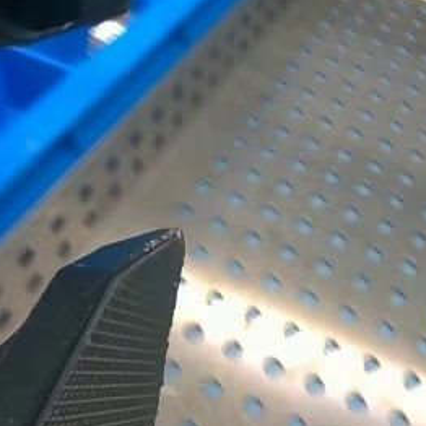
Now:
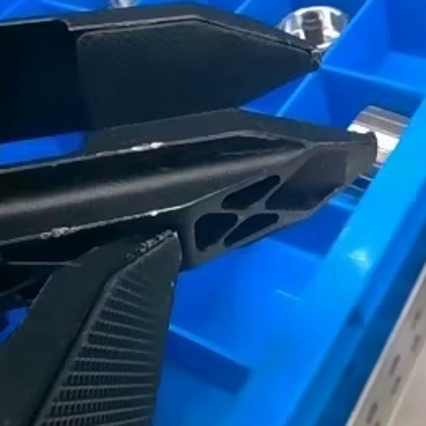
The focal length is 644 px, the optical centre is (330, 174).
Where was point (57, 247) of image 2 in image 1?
out of view
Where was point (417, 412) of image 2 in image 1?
hidden
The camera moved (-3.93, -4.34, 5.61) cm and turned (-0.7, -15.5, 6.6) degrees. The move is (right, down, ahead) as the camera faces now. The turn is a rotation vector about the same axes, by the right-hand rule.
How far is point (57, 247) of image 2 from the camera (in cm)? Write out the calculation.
Same point in image 1: out of view, so can't triangulate
Depth ≈ 10.0 cm
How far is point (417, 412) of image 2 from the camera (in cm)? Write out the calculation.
Same point in image 1: hidden, so can't triangulate
Depth ≈ 19.6 cm
